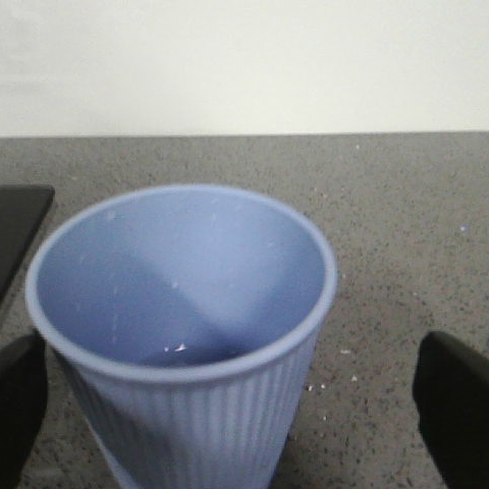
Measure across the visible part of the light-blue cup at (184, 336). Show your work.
Real span: about 6.6 cm
Edge pixels: (44, 336), (316, 336)
Span in pixels = 316 - 44 = 272 px
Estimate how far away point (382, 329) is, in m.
0.275
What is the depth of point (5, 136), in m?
0.447
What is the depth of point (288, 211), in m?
0.164
